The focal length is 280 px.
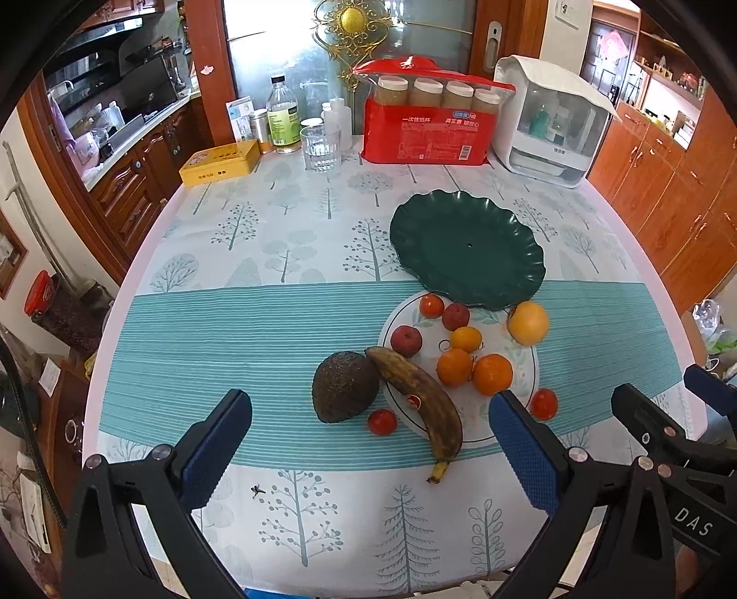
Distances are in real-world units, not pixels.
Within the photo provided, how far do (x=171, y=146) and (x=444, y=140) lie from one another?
1760 mm

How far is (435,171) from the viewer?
53.6cm

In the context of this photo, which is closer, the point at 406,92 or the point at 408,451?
the point at 408,451

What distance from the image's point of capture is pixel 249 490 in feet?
0.75

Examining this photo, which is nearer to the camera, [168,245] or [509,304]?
[509,304]

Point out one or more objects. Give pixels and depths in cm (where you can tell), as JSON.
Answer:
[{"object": "yellow tin", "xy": [220, 162], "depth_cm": 49.6}, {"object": "browned banana", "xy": [422, 396], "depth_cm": 25.9}, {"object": "glass", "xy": [321, 149]}, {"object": "large yellow-orange citrus", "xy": [529, 323], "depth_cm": 29.2}, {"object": "white dish cabinet", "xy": [553, 125], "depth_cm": 43.2}, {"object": "empty dark green scalloped plate", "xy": [465, 249], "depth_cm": 39.9}]

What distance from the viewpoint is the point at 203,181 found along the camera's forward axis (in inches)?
20.68

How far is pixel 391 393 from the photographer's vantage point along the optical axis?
0.29m

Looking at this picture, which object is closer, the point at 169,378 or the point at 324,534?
the point at 324,534

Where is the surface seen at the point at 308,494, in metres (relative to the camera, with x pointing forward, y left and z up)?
(0.233, 0.057, -0.179)

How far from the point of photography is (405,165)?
1.784ft

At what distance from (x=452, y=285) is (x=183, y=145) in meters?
2.05

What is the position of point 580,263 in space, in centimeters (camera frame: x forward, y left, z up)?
(40.5, -39.0, 8.9)

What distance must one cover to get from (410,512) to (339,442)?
103 mm

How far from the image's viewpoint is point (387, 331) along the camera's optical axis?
333 millimetres

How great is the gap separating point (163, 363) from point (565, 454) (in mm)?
406

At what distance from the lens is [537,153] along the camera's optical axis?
48.2 cm

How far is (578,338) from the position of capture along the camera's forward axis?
0.33 m
